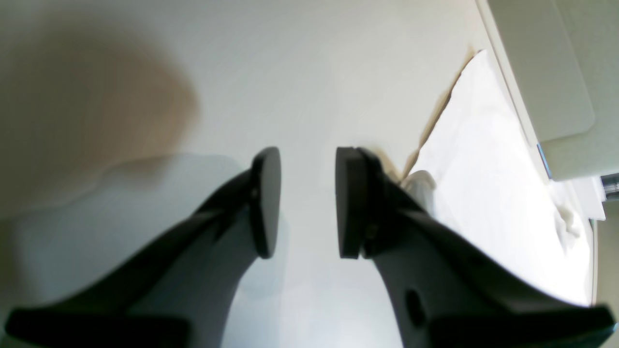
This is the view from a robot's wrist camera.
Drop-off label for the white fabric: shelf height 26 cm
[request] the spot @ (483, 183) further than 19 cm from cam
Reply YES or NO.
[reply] YES
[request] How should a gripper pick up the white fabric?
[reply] Gently pinch a raised fold
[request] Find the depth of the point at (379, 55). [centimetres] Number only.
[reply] 25.0
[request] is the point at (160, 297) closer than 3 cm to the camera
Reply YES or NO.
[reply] NO
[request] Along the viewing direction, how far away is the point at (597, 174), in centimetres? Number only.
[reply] 49.4
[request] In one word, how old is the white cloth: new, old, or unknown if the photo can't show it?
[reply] Unknown
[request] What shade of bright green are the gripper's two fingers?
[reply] The gripper's fingers are not green; they are black.
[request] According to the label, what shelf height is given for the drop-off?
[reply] 26 cm
